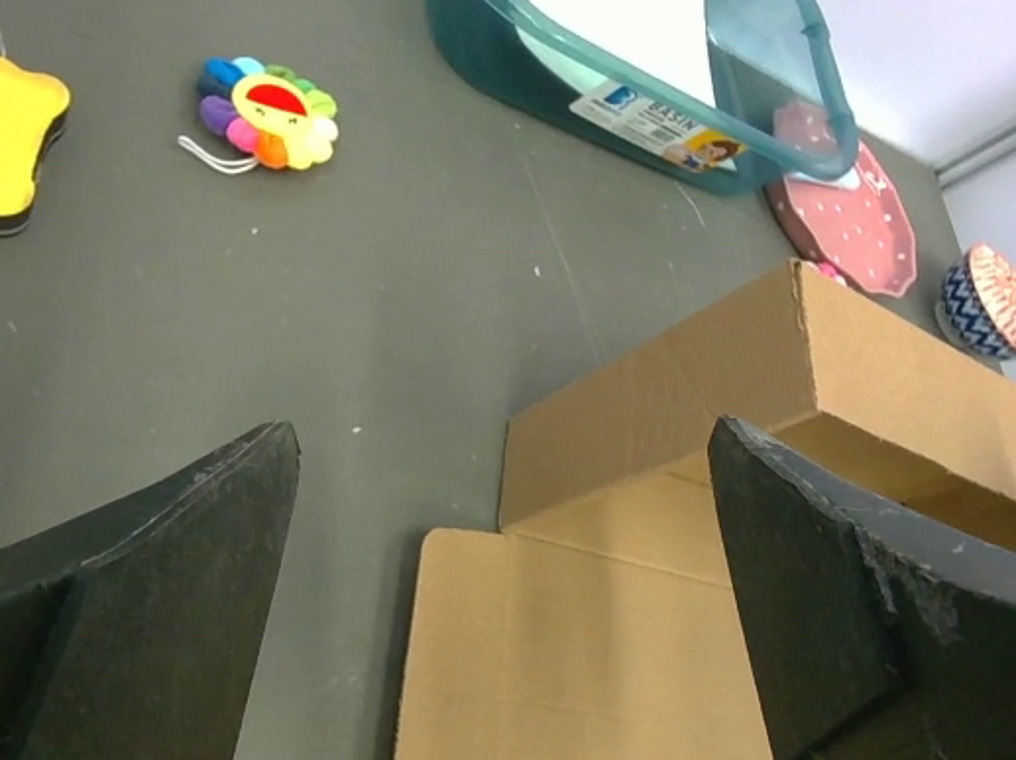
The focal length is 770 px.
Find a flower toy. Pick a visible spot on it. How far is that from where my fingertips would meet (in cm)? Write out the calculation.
Where the fingertips would meet: pixel (500, 440), depth ~ 14.9 cm
Flower toy: pixel (270, 112), depth ~ 37.2 cm
Ahead = object depth - fingertip depth = 37.2 - 14.9 = 22.3 cm
Right of the fingertips ~ -11.0 cm
Down from the fingertips ~ -13.0 cm
Distance = sqrt(ahead**2 + right**2 + down**2) = sqrt(22.3**2 + (-11.0)**2 + (-13.0)**2) = 28.1 cm
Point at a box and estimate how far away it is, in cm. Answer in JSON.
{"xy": [578, 674], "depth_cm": 36.8}
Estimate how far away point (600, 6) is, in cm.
53.3
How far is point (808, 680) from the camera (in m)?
0.101
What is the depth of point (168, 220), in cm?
34.3
